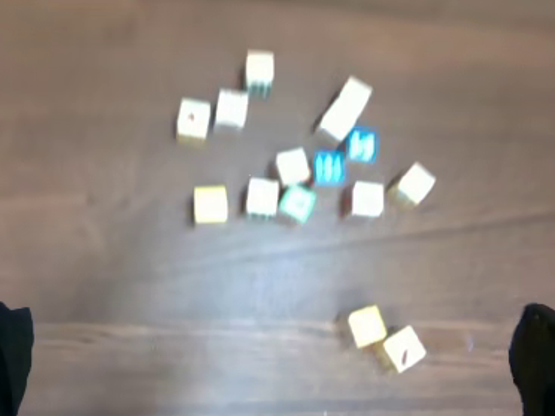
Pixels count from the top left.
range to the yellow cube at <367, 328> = 0.455 m.
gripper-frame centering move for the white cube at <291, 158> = 0.040 m right, then 0.147 m down.
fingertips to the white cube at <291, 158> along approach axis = 0.377 m.
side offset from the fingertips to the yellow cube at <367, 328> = 0.109 m right.
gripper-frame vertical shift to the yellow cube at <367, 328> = 0.272 m down.
